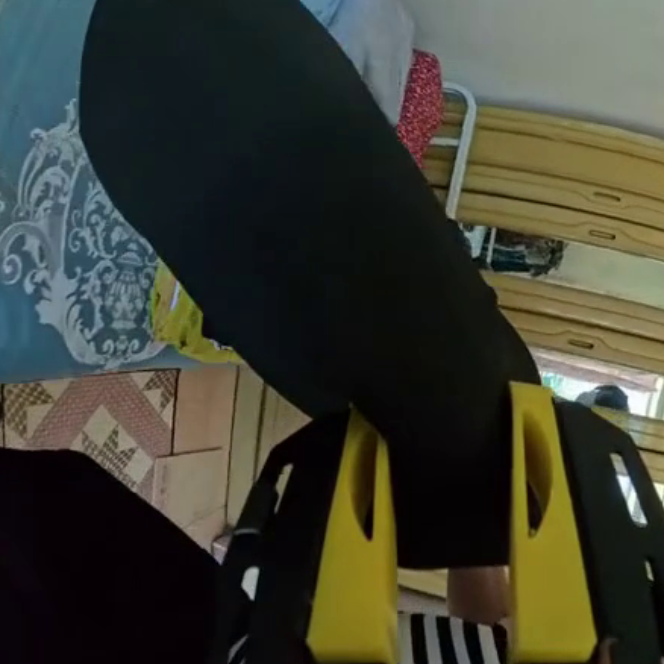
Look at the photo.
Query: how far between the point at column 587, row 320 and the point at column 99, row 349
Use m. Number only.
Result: 1.44
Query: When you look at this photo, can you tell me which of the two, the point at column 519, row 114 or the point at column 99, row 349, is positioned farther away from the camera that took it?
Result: point at column 519, row 114
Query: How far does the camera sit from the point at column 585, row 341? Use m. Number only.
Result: 1.33
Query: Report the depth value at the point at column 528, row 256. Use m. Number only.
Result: 1.44
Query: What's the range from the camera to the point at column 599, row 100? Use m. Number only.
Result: 1.24
